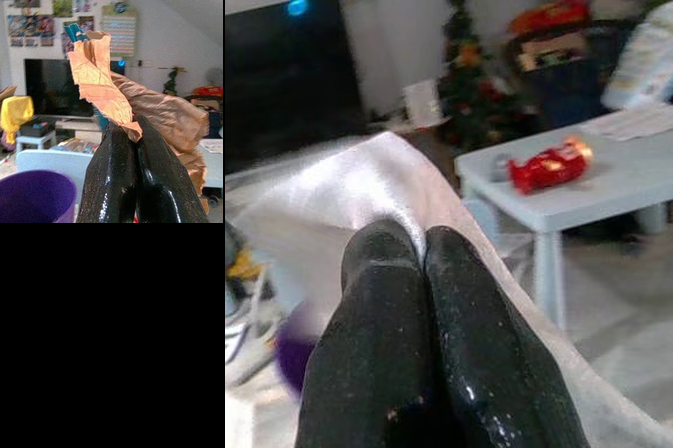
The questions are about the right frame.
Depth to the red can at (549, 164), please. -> 105 centimetres
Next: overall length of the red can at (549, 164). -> 18 centimetres
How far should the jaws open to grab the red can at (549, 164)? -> 8 centimetres
